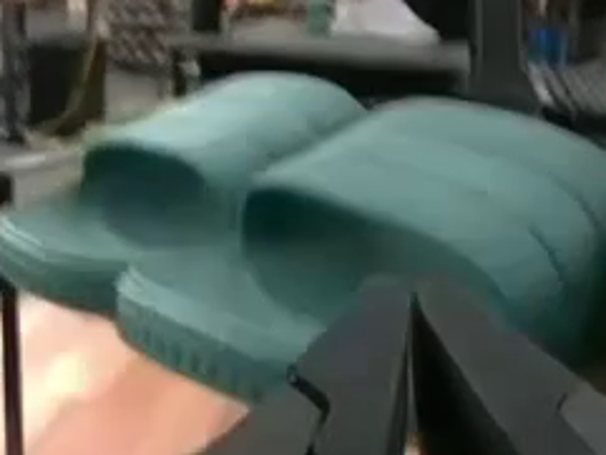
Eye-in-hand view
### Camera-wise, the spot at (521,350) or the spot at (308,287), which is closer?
The spot at (521,350) sits closer.

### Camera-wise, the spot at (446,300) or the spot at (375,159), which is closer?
The spot at (446,300) sits closer.

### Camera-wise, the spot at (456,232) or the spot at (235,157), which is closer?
The spot at (456,232) sits closer.

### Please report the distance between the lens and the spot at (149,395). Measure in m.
Its depth is about 0.551 metres.

